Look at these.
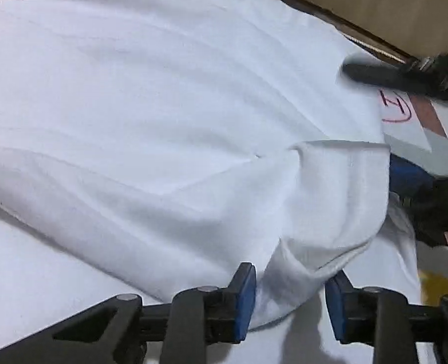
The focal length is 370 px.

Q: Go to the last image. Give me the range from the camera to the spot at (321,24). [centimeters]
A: Approx. 36.0 cm
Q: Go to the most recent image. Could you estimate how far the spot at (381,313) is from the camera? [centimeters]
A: Approx. 8.6 cm
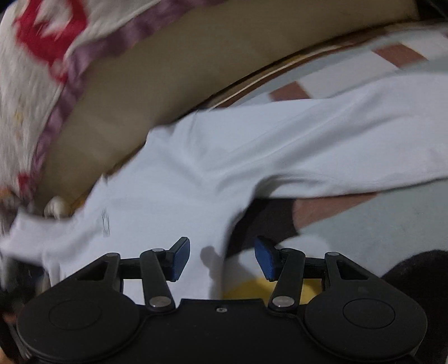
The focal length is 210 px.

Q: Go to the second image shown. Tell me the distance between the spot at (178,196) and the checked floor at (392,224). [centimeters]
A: Approx. 20.9 cm
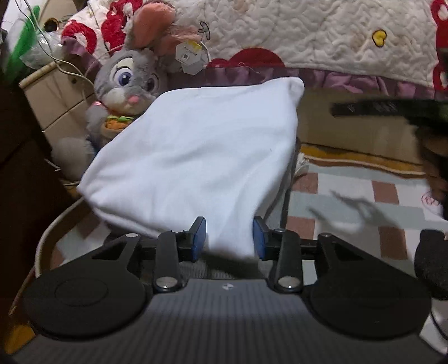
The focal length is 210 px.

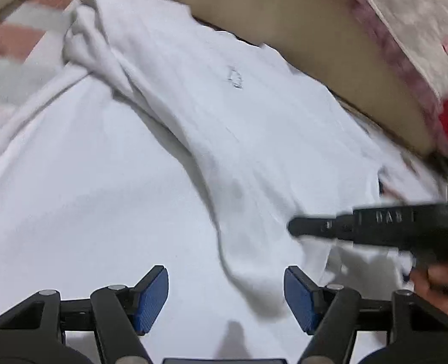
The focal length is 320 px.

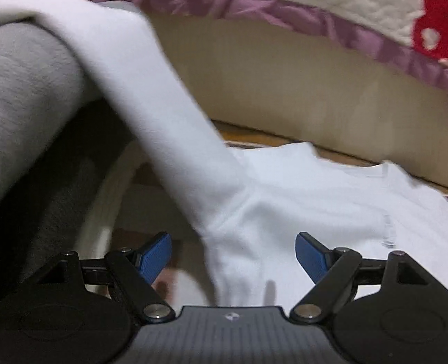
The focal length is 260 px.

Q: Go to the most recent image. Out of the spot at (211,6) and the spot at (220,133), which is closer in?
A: The spot at (211,6)
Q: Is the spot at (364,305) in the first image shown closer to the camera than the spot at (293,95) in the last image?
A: Yes
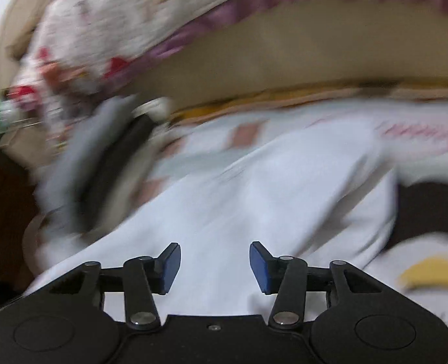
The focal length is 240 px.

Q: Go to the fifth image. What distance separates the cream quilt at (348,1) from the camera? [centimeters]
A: Approx. 29.0 cm
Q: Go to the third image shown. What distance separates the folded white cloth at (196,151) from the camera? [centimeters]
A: Approx. 21.8 cm
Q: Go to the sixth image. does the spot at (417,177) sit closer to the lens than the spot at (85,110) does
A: Yes
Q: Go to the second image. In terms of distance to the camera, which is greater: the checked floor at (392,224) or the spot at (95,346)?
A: The checked floor at (392,224)
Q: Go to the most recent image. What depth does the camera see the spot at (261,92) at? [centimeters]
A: Approx. 52.2 cm
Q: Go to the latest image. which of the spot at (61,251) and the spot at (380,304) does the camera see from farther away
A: The spot at (61,251)
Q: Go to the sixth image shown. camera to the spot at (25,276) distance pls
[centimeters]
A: Approx. 58.8 cm
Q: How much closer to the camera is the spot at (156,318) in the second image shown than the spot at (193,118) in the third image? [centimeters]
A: 20.6 cm
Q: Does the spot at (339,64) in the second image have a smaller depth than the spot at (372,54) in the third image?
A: Yes
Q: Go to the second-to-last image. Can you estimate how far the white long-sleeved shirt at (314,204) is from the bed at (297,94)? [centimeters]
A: Approx. 20.2 cm
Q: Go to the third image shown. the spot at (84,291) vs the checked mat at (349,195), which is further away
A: The checked mat at (349,195)
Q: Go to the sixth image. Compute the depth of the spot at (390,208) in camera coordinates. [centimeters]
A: Approx. 22.9 cm
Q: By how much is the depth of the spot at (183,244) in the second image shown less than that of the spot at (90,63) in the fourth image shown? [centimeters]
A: 16.4 cm
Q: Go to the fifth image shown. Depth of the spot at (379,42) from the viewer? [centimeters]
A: Approx. 32.7 cm
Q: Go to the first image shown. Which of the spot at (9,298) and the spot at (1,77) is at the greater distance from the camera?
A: The spot at (1,77)
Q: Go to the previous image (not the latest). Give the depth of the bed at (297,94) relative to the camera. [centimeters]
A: Approx. 42.1 cm
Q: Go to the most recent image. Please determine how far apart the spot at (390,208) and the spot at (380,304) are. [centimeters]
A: Approx. 22.6 cm
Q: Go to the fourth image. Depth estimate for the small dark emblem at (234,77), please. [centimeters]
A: Approx. 42.4 cm
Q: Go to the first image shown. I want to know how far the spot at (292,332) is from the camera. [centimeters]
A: Approx. 17.4 cm
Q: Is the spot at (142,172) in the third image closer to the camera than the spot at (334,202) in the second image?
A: No
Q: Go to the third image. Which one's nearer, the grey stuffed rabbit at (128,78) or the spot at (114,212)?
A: The spot at (114,212)
